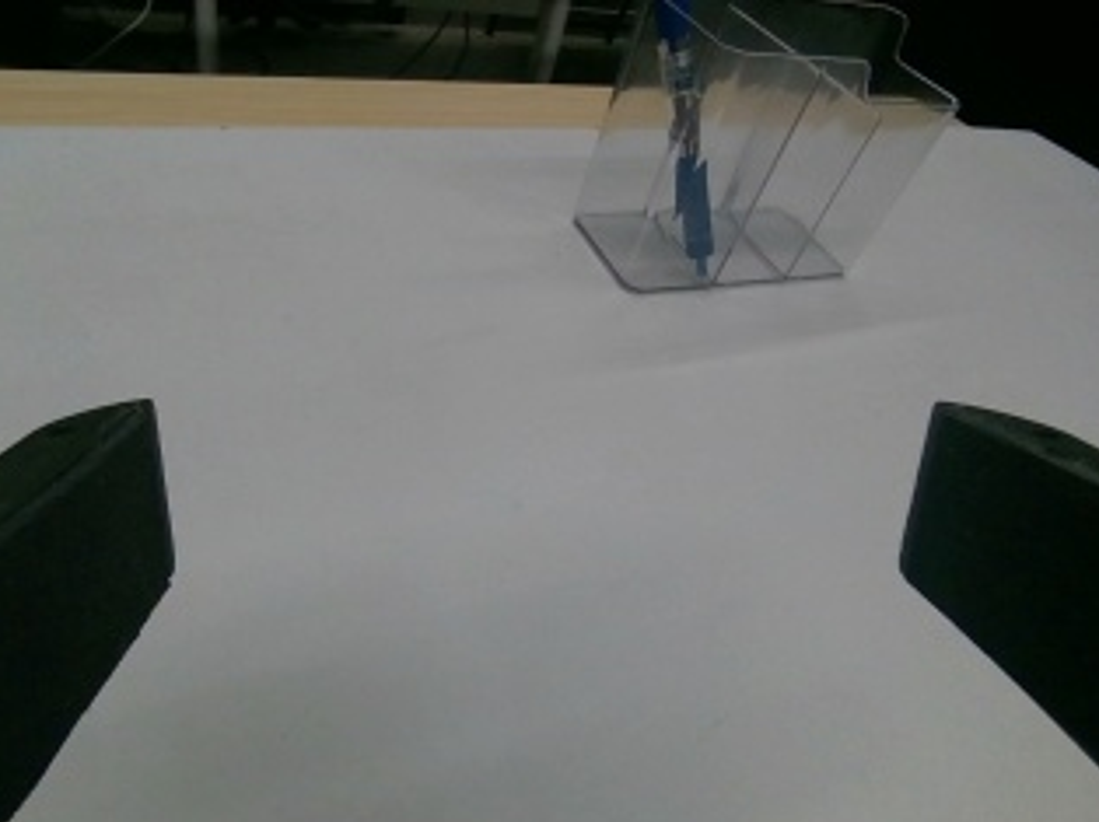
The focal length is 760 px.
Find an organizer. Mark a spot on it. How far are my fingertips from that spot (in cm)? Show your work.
Where the fingertips would meet: at (555, 463), depth ≈ 11.2 cm
Organizer: at (775, 159), depth ≈ 29.0 cm
Ahead = object depth - fingertip depth = 29.0 - 11.2 = 17.8 cm
Right of the fingertips ≈ 10.2 cm
Down from the fingertips ≈ -10.7 cm
Straight-line distance = √(ahead² + right² + down²) = √(17.8² + 10.2² + (-10.7)²) = 23.1 cm
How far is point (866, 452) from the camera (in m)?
0.278
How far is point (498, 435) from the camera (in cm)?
24.7
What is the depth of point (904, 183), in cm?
32.5
